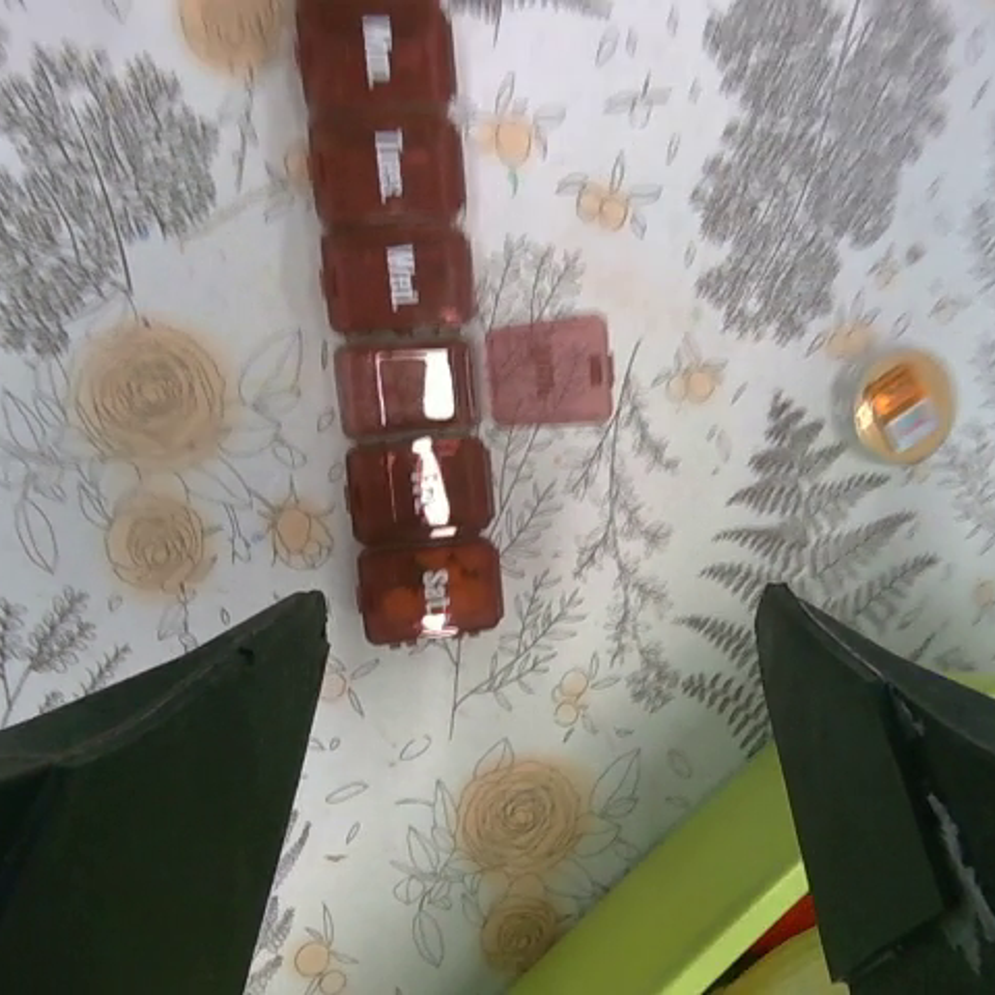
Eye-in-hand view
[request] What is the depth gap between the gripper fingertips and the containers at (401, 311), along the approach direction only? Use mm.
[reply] Looking down the gripper's axis, the fingertips are behind the containers at (401, 311) by 97 mm.
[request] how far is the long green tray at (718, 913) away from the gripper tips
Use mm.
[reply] From the end effector fingertips to the long green tray at (718, 913) it is 112 mm.
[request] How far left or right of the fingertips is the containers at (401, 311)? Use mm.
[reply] Lining my fingers up with the containers at (401, 311) takes a sideways move of 39 mm left.
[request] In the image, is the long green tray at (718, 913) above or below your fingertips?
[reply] The long green tray at (718, 913) appears below the fingertips in the image.
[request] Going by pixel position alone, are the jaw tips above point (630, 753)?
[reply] Yes.
